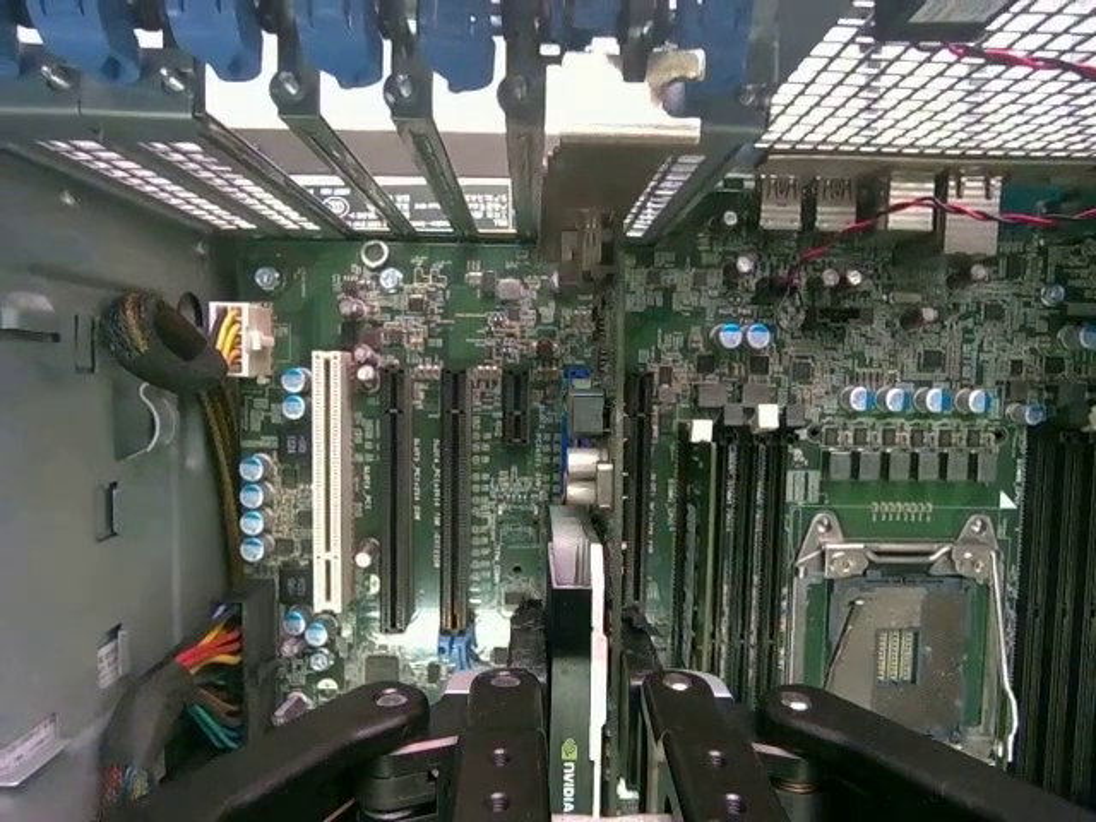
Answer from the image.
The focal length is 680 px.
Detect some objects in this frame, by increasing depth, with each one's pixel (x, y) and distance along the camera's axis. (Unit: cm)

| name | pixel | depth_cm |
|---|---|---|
| blue plastic latch | [718, 28] | 10.6 |
| blue plastic latch | [98, 38] | 10.7 |
| blue plastic latch | [341, 38] | 10.7 |
| blue plastic latch | [225, 36] | 10.7 |
| blue plastic latch | [456, 40] | 10.8 |
| white PCI slot | [331, 416] | 22.0 |
| blue silver capacitor | [759, 336] | 22.2 |
| black memory slot | [516, 382] | 22.3 |
| black PCIe slot | [639, 386] | 22.3 |
| blue silver capacitor | [295, 406] | 22.3 |
| blue silver capacitor | [295, 379] | 22.4 |
| black PCIe slot | [454, 394] | 22.4 |
| blue silver capacitor | [252, 468] | 22.4 |
| blue silver capacitor | [259, 494] | 22.4 |
| blue silver capacitor | [252, 523] | 22.5 |
| blue silver capacitor | [254, 548] | 22.5 |
| blue silver capacitor | [295, 619] | 22.7 |
| black PCIe slot | [396, 591] | 23.3 |
| green motherboard | [817, 464] | 23.5 |

